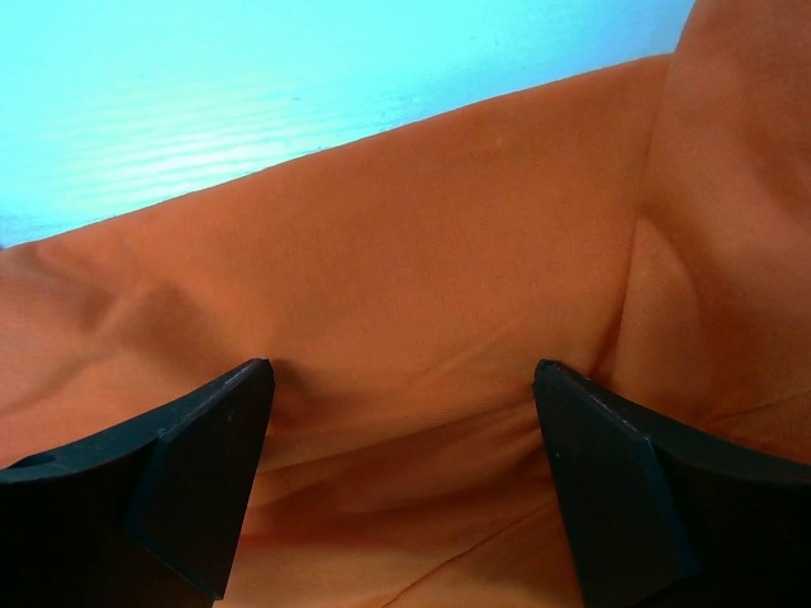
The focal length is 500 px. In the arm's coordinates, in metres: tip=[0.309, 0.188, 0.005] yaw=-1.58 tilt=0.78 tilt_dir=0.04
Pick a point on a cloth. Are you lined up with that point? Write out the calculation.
Cloth: at (606, 222)
Spot straight below the gripper: (401, 371)
Error right in the image ≈ 0.057 m
Error up in the image ≈ 0.043 m
Image right, in the arm's axes = (cos(yaw), sin(yaw)) = (cos(-1.58), sin(-1.58)) = (-0.009, -1.000)
Image up, in the arm's axes = (-sin(yaw), cos(yaw)) = (1.000, -0.009)
Move = error right × image right + error up × image up = 0.057 × (-0.009, -1.000) + 0.043 × (1.000, -0.009) = (0.042, -0.057) m
New position = tip + move = (0.309, 0.188) + (0.042, -0.057) = (0.351, 0.131) m
Length of the move = √(0.042² + (-0.057)²) = 0.071 m
Lined up (within 0.02 m)? 0.071 ≥ 0.02, so no
